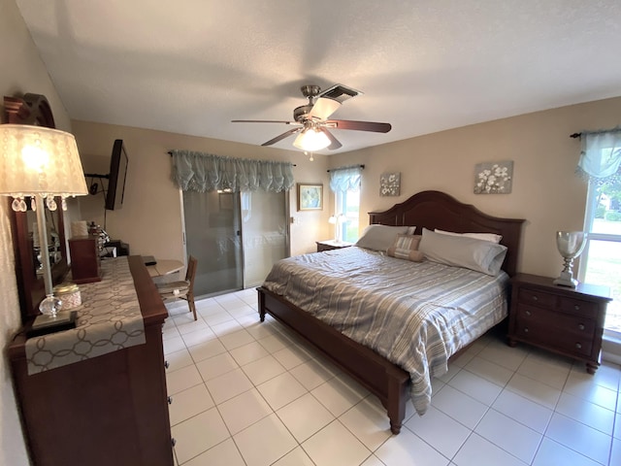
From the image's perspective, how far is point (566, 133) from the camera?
8.41 feet

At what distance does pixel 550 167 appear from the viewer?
8.76 ft

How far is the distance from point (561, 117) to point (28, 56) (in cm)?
424

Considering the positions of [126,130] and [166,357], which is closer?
[166,357]

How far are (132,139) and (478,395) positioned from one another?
4473 millimetres

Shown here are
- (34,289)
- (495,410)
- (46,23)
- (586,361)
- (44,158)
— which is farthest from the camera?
(586,361)

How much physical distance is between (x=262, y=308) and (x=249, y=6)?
283 centimetres

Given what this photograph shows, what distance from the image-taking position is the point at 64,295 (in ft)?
3.69

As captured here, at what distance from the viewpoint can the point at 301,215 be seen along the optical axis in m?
4.92

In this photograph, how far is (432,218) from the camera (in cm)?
359

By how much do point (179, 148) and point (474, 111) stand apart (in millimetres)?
3630

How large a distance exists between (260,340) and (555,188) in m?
3.46

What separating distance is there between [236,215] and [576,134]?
419cm

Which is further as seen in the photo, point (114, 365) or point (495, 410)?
point (495, 410)

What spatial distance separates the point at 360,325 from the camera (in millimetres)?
2020

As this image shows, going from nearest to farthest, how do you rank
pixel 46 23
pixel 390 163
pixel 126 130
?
pixel 46 23 < pixel 126 130 < pixel 390 163

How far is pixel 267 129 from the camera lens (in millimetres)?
3365

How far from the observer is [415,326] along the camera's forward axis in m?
1.70

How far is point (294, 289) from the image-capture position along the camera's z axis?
274 centimetres

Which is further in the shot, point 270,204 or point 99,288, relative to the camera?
point 270,204

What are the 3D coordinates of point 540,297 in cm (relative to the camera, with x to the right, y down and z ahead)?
(218, 61, 244)

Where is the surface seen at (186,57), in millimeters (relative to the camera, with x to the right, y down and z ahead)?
(-824, -1166, 1718)

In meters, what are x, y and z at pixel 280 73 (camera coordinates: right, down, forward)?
(-0.22, -1.18, 1.91)
